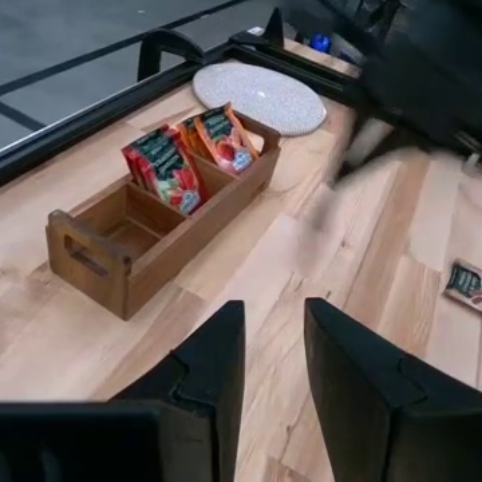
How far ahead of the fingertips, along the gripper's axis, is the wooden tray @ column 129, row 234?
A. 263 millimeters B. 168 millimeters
A. 263 millimeters
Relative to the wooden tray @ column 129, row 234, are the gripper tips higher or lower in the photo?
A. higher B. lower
B. lower
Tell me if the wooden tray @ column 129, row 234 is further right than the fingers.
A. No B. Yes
A. No
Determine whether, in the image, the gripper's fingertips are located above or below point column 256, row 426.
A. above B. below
A. above
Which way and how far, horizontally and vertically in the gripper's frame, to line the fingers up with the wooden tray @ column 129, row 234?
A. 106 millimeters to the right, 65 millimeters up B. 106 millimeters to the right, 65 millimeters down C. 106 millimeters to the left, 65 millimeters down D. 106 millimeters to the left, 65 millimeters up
C. 106 millimeters to the left, 65 millimeters down
